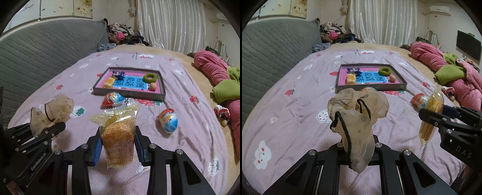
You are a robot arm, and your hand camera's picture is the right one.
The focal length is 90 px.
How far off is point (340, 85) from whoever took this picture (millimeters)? 344mm
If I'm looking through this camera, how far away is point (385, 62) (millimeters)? 605mm
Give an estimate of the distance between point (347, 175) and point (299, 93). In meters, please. 0.353m
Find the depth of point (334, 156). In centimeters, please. 6.3cm
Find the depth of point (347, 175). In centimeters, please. 14.5cm
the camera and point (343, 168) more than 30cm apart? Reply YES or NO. NO
